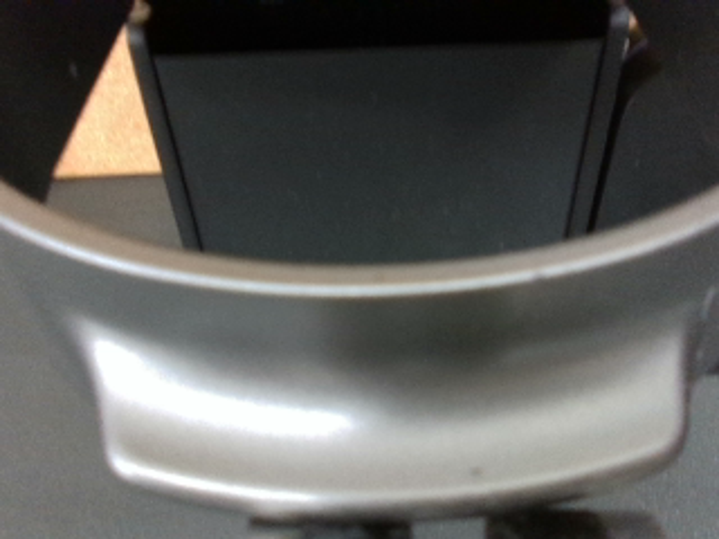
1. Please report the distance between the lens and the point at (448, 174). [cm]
18.8 cm or so.
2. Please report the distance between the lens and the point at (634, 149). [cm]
Around 18.5 cm.
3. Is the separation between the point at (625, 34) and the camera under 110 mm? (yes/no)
no
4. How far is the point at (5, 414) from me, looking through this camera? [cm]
Looks like 36.6 cm.
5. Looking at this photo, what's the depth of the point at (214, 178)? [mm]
187 mm, roughly.
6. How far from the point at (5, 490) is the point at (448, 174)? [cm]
I'd say 27.7 cm.
